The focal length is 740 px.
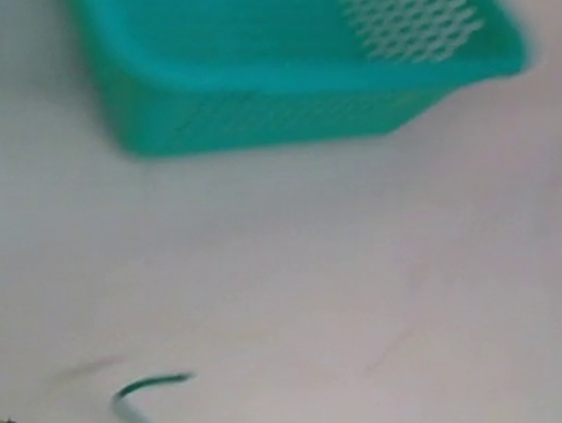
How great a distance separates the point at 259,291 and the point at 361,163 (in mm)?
126

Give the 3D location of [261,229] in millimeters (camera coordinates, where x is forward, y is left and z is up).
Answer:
(413, 11, -10)

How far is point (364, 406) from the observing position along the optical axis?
0.376 metres

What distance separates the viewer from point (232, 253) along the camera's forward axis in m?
0.397

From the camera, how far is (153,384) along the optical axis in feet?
1.120

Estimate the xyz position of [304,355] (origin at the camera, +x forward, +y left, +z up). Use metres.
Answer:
(0.379, -0.012, -0.073)

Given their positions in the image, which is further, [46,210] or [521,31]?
[521,31]

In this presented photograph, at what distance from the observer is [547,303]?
1.528 ft

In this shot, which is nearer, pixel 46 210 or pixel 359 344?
pixel 46 210

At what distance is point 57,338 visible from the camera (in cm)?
33.6

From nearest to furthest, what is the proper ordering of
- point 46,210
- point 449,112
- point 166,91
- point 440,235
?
1. point 166,91
2. point 46,210
3. point 440,235
4. point 449,112

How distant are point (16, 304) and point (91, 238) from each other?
5.0cm

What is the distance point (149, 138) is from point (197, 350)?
0.359ft

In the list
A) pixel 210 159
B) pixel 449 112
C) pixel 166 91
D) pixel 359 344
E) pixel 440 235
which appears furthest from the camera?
pixel 449 112

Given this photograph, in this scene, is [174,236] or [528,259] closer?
[174,236]

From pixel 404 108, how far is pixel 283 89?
0.449 ft

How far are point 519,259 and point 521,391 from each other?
9.5 centimetres

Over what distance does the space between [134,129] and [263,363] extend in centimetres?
13.3

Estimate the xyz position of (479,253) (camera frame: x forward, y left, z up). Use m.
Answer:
(0.468, -0.126, -0.027)

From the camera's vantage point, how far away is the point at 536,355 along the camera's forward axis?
1.435 feet

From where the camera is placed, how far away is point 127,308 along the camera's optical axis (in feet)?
1.173

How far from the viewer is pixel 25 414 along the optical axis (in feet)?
1.029

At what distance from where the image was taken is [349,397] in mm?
375
